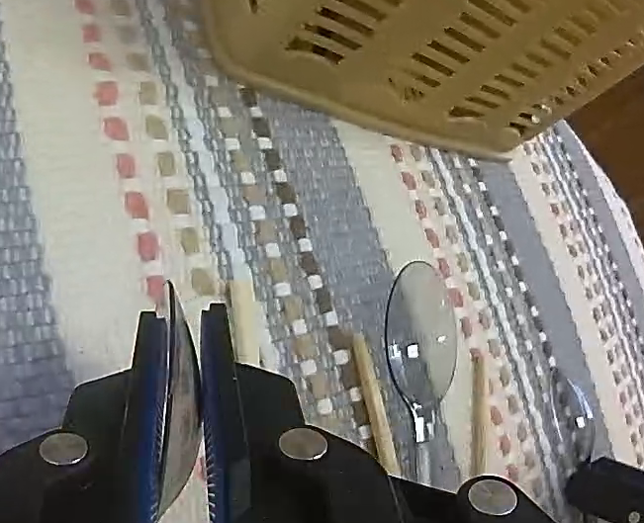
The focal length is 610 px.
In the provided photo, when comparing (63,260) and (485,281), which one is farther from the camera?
(485,281)

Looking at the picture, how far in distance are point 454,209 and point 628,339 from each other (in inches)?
6.65

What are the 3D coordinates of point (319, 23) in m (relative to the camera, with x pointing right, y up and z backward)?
(0.001, 0.080, -0.195)

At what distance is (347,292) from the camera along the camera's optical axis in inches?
8.16

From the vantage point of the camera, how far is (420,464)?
20.1cm

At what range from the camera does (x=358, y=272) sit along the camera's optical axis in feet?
0.702

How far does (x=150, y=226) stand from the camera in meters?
0.168

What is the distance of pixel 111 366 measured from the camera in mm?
147

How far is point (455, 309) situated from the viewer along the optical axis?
0.241 meters

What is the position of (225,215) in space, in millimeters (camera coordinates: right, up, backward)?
(-30, 14, -187)

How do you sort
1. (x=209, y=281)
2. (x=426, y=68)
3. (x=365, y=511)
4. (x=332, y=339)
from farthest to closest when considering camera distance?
(x=426, y=68)
(x=332, y=339)
(x=209, y=281)
(x=365, y=511)

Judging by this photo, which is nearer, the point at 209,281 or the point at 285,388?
the point at 285,388

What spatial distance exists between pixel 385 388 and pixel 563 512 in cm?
12.2

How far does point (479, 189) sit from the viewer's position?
28.6cm

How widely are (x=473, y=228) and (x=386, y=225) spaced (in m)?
0.058

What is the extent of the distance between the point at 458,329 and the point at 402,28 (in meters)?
0.116

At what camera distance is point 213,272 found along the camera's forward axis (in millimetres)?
176
